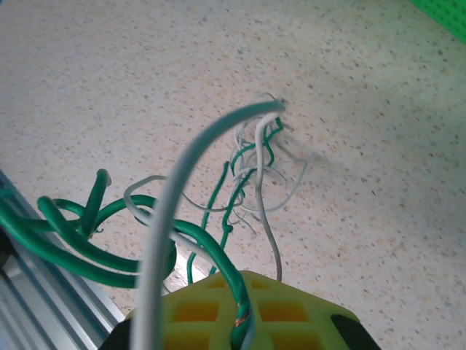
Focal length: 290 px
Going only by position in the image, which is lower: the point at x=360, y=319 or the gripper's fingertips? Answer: the point at x=360, y=319
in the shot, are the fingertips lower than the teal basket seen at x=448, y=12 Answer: yes
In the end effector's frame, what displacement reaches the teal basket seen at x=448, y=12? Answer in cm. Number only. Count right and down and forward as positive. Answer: [14.4, -8.8, 15.6]
